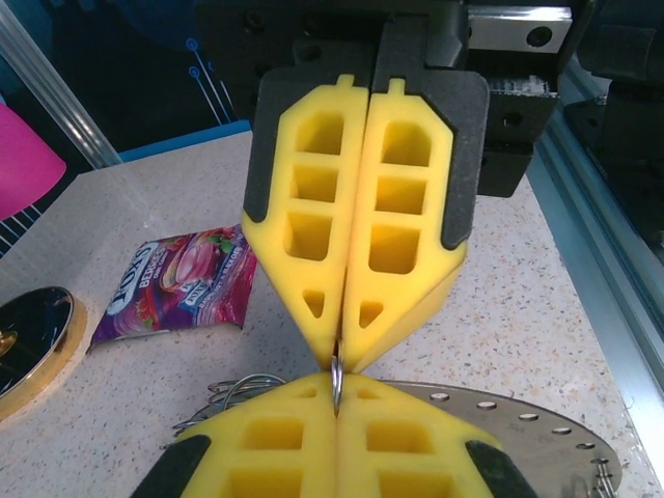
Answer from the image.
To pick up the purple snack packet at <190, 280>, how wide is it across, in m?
0.138 meters

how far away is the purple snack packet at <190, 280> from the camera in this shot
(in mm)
368 millimeters

